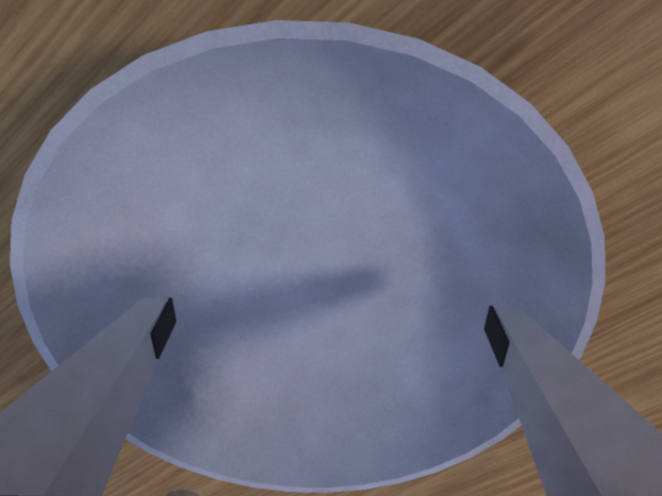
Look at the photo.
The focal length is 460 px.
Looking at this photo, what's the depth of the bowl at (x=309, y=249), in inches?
5.8 inches.

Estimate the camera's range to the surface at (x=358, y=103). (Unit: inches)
4.5 inches.

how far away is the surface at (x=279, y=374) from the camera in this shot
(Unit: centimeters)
17.2 centimeters.

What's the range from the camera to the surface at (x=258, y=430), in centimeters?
16.8 centimeters.

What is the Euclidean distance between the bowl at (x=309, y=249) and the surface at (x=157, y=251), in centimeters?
4.7 centimeters.

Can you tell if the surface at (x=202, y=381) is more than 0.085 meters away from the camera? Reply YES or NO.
YES.

